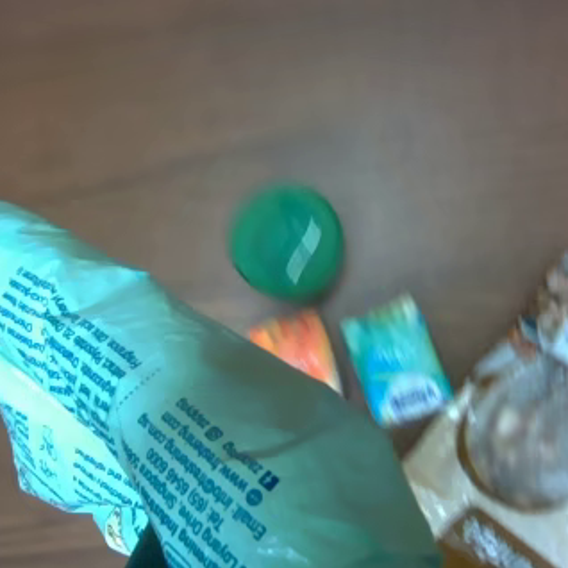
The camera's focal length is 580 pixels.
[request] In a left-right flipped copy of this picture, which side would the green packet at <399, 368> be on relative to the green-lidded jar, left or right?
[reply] left
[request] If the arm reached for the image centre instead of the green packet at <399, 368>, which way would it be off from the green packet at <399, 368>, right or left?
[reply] left
